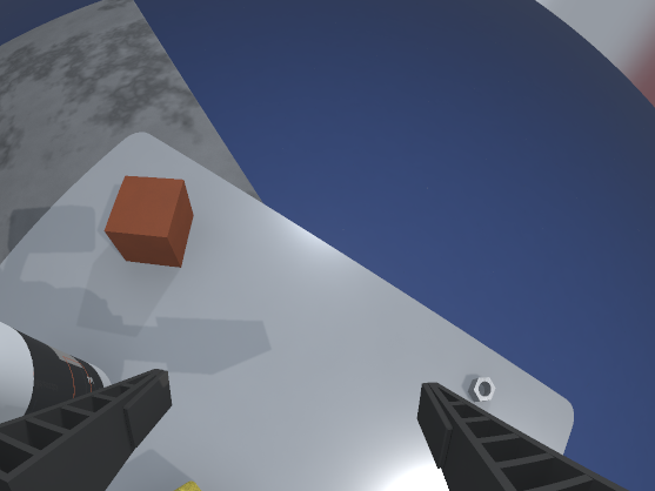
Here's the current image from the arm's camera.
- Given the spot at [333, 153] and the block located at [151, 221], return the one closer to the camera.
= block located at [151, 221]
- Work out how far the bottle located at [2, 371] is from the camera's viewpoint. Report lengths in centimetres.
= 8.3
- How far is the nut located at [487, 389] from me, looking through this camera (centimetres)?
= 21.8
- Is it the spot at [1, 80] or the spot at [407, 336] that's farther from the camera?
= spot at [1, 80]
- How far from the camera would you say the spot at [303, 29] is (centimetres)?
= 157.2
- Estimate the distance between the camera and the spot at [494, 212]. Report lengths in centimetres.
= 119.1
